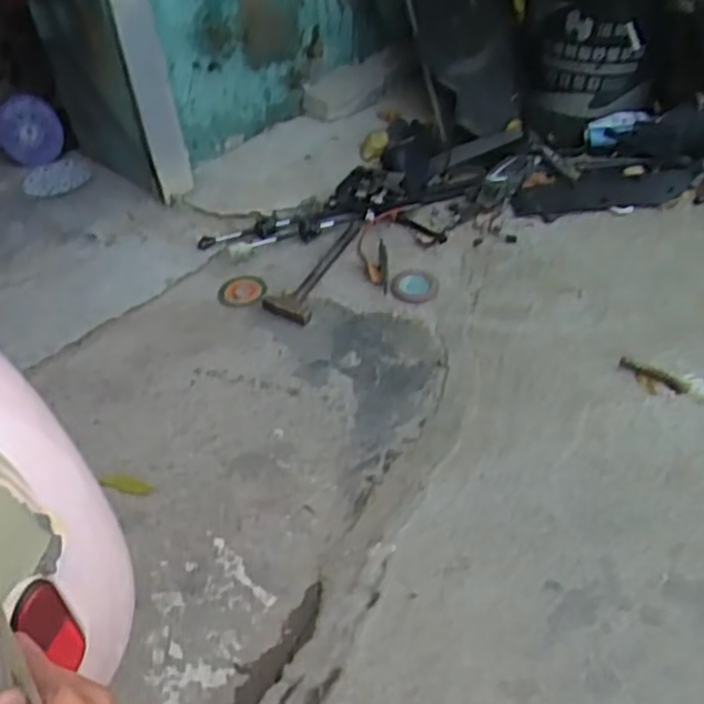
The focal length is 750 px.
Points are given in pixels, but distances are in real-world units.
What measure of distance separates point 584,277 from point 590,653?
0.747 m

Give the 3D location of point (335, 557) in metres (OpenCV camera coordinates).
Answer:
(-0.022, 0.276, 0.999)

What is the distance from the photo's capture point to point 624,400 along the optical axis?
1.164m

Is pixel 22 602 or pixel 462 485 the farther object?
pixel 462 485

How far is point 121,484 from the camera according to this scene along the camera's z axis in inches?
42.29

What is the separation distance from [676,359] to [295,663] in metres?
0.771

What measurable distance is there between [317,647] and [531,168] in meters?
1.132

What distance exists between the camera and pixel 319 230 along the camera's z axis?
59.64 inches

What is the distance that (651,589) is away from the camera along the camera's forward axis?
3.032 ft

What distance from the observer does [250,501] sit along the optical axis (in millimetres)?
1075

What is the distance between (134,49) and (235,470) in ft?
2.564

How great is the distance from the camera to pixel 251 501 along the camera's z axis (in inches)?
42.35

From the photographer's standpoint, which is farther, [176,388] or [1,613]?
[176,388]

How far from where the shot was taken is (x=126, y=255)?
57.51 inches

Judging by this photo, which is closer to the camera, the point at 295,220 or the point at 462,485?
the point at 462,485

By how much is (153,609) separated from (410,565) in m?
0.334

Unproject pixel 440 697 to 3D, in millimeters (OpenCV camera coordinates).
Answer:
(100, 392, 845)

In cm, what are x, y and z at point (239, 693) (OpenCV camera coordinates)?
(-13.3, 40.3, 87.9)

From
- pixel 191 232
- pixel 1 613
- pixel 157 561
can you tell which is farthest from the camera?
pixel 191 232

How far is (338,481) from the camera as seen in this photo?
1.097 meters

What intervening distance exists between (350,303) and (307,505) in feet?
1.445

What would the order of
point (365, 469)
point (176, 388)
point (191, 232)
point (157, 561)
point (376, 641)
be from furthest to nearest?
point (191, 232) > point (176, 388) > point (365, 469) > point (157, 561) > point (376, 641)

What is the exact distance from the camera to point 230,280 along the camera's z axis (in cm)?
145.1
